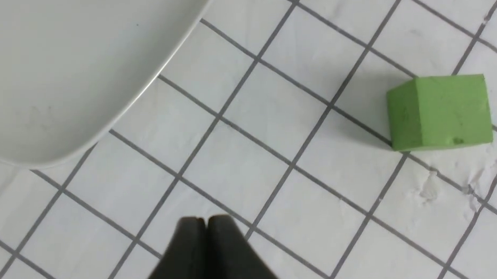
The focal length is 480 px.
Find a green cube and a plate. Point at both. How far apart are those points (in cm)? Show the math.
Green cube: pixel (438, 105), depth ≈ 23.7 cm
Plate: pixel (14, 26), depth ≈ 27.0 cm
Difference in the image plane ≈ 22.3 cm
Depth difference = 27.0 - 23.7 = 3.3 cm
Total distance = √(difference in the image plane² + depth difference²) = √(22.3² + 3.3²) = 22.5 cm
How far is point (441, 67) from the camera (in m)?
0.28
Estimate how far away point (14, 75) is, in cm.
26.6
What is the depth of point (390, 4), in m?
0.28
